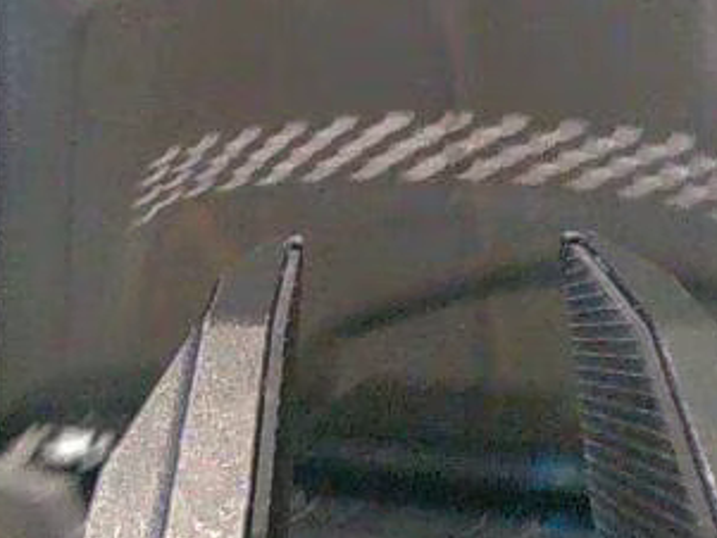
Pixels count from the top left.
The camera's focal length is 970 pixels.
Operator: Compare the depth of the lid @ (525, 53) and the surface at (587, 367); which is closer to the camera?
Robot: The surface at (587, 367).
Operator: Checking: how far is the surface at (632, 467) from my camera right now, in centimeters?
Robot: 8.9 centimeters.
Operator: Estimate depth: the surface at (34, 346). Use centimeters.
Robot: 45.1 centimeters.
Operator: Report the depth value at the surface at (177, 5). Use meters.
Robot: 0.410 meters.
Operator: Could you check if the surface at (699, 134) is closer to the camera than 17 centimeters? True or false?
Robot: False.
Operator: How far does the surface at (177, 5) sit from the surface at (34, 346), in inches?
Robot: 6.7 inches.
